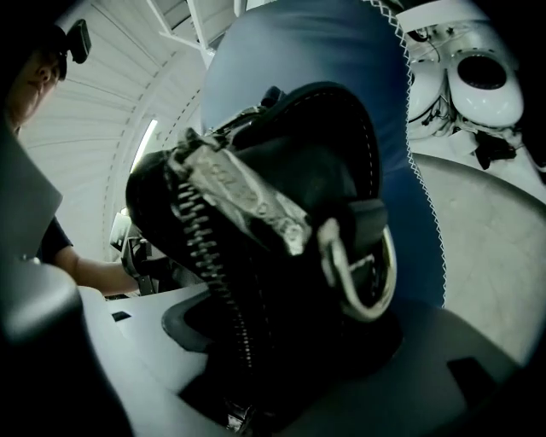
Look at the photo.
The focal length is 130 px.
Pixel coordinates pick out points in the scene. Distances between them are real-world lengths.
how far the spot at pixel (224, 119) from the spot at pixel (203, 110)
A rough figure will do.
Roughly 9cm.
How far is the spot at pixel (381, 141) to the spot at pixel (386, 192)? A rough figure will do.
I get 8cm.
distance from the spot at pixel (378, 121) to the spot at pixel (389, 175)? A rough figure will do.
Best guess: 9cm.
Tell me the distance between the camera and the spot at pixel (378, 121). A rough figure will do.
I'd estimate 13cm.
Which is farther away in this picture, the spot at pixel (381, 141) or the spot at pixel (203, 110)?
Probably the spot at pixel (203, 110).
